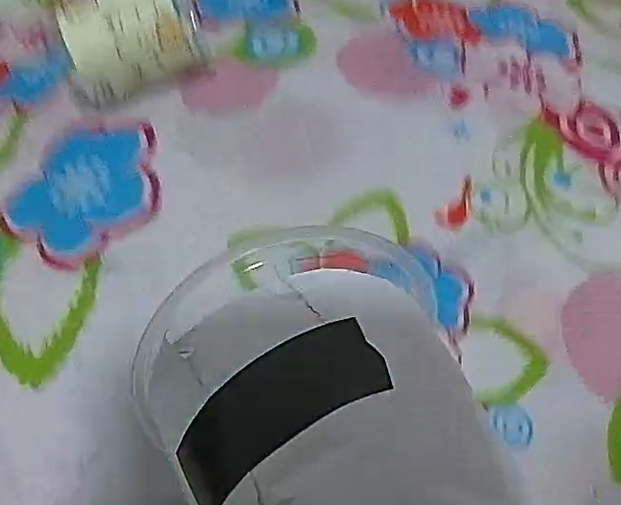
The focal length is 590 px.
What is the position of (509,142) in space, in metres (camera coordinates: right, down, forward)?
(0.095, -0.057, 0.275)

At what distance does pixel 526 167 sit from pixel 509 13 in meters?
0.149

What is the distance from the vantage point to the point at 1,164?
293mm

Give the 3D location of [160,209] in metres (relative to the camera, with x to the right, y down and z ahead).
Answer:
(-0.067, -0.021, 0.260)

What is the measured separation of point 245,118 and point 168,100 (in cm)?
4.9

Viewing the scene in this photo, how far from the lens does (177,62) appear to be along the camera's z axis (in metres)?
0.293

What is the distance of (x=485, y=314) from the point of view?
219 millimetres

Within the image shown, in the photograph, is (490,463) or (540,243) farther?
(540,243)

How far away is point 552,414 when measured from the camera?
0.636ft

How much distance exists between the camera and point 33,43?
14.46 inches

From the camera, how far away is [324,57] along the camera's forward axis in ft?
1.052

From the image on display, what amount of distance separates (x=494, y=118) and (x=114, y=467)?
0.777 ft

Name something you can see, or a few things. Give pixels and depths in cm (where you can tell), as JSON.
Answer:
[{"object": "flowered tablecloth", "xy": [59, 497], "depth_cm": 18.6}, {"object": "black band", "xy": [286, 405]}]

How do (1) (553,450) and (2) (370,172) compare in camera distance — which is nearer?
(1) (553,450)

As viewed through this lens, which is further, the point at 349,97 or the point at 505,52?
the point at 505,52

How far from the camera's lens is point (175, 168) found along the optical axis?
0.275 meters

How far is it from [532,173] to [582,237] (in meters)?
0.040

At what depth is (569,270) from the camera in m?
0.230
